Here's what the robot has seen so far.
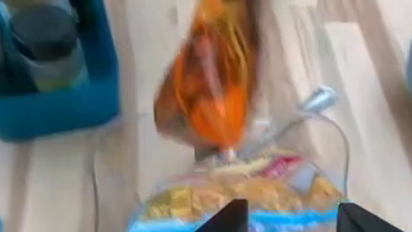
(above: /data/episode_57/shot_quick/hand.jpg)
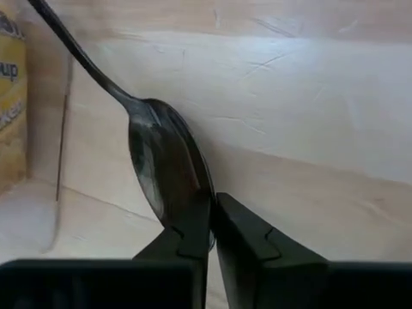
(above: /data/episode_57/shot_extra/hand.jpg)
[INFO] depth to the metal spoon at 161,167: 4.6 inches
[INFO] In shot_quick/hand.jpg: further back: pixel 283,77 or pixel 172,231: Pixel 283,77
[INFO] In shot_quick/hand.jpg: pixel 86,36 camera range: 18.2 inches
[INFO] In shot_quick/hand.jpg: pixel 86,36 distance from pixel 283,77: 8.3 inches
